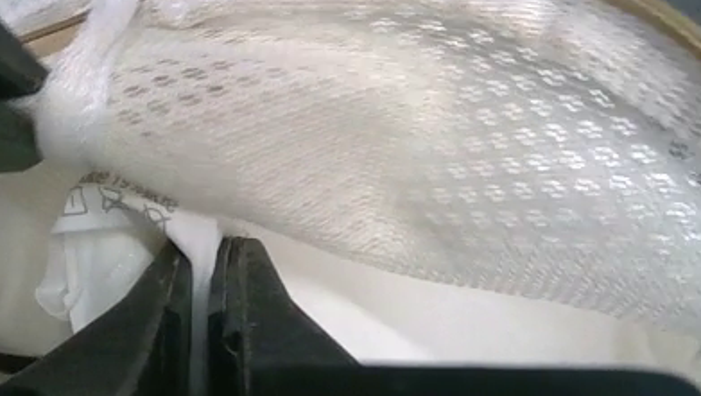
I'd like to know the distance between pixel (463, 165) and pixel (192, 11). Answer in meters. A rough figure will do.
distance from pixel (463, 165) to pixel (192, 11) is roughly 0.05 m
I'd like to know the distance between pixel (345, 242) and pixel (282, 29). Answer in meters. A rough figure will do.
distance from pixel (345, 242) to pixel (282, 29) is roughly 0.04 m
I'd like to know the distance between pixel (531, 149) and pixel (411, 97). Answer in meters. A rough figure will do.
distance from pixel (531, 149) to pixel (411, 97) is roughly 0.02 m
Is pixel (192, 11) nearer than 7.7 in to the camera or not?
Yes
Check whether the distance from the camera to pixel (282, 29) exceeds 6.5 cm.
Yes
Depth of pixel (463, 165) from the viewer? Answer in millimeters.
In camera coordinates, pixel (463, 165) has a depth of 128 mm.
